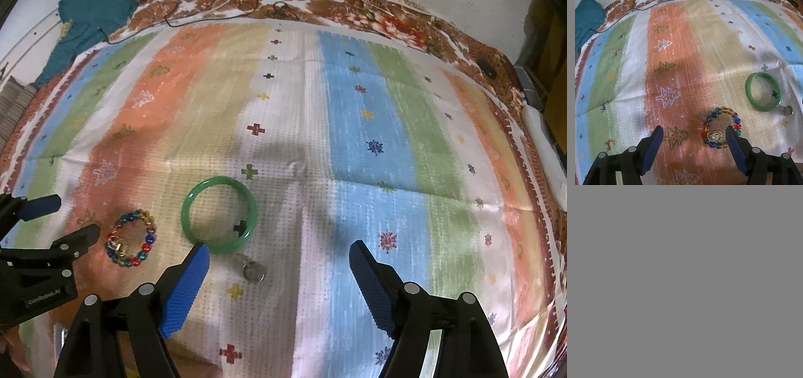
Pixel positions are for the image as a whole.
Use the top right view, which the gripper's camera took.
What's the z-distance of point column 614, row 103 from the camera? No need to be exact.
0.19m
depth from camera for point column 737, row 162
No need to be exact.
0.07m
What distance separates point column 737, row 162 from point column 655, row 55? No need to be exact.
0.24m
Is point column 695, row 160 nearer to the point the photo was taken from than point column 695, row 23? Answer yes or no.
yes
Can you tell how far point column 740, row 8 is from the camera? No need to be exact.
0.30m
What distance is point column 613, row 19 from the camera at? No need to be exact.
0.40m
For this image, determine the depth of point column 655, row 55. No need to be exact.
0.23m
